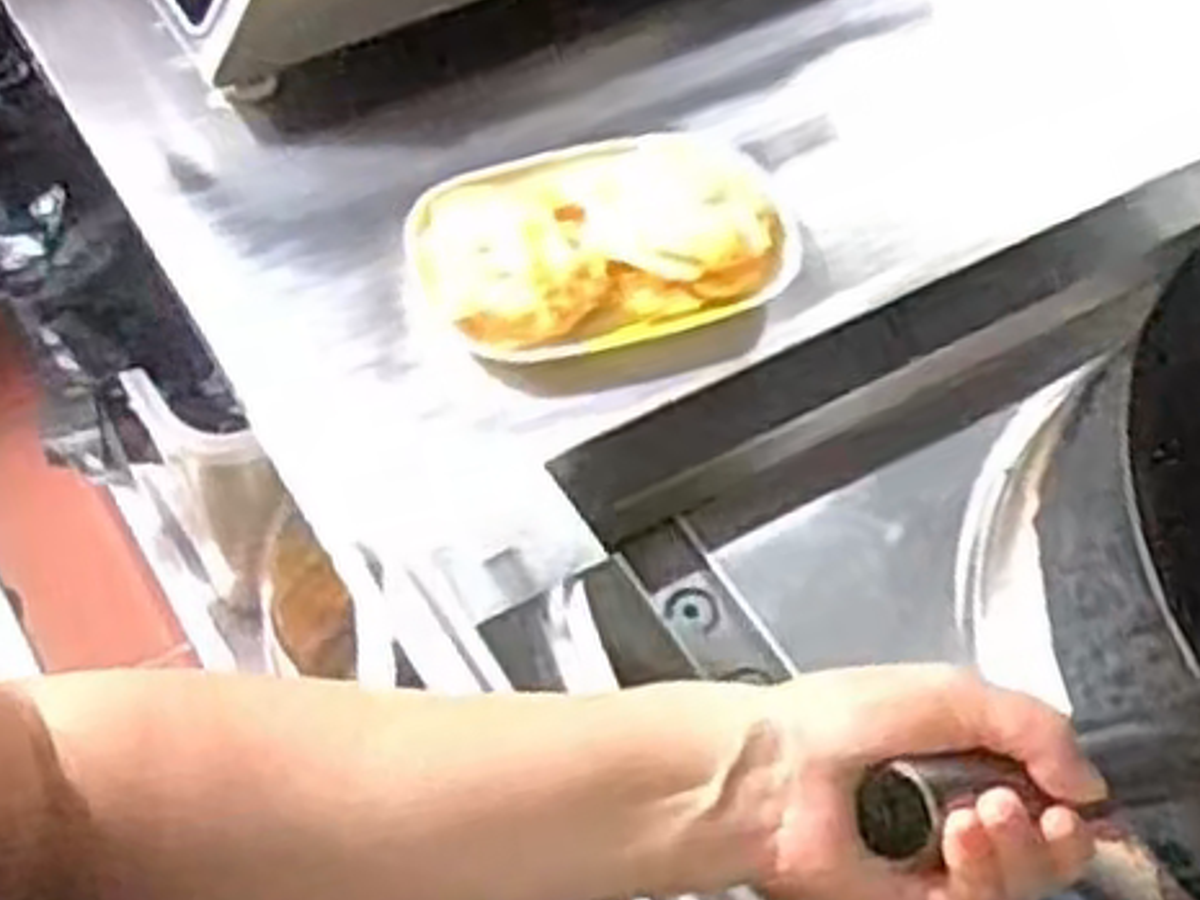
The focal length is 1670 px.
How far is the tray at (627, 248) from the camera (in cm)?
95.3
